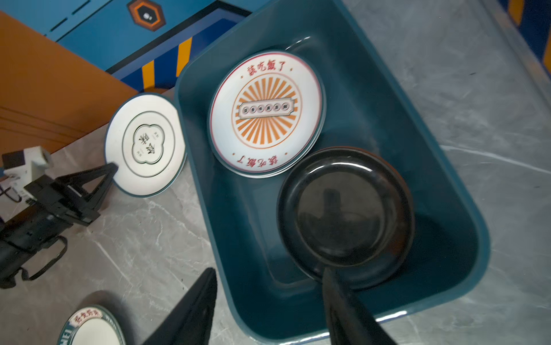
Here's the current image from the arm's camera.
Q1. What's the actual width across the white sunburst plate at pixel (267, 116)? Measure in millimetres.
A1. 181 mm

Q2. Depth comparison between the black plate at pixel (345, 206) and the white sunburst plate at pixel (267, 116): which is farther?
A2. The white sunburst plate

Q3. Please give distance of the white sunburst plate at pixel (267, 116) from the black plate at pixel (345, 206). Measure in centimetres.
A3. 16.1 cm

